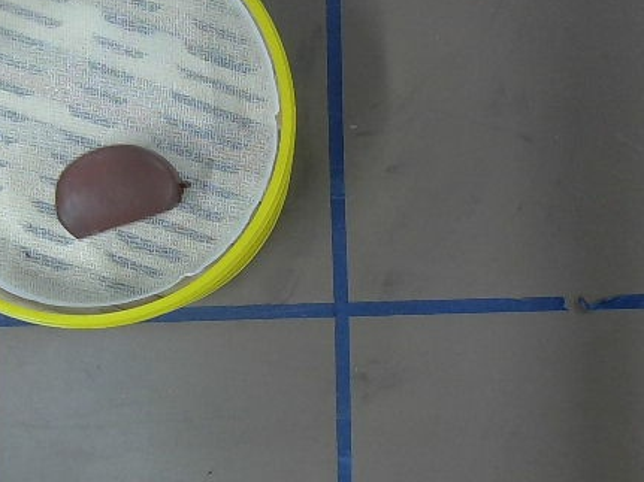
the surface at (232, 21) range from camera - 378 millimeters
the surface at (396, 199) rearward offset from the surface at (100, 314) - 99 millimeters
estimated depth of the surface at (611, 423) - 477 millimeters
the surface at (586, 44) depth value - 479 millimeters
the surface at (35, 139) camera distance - 393 millimeters
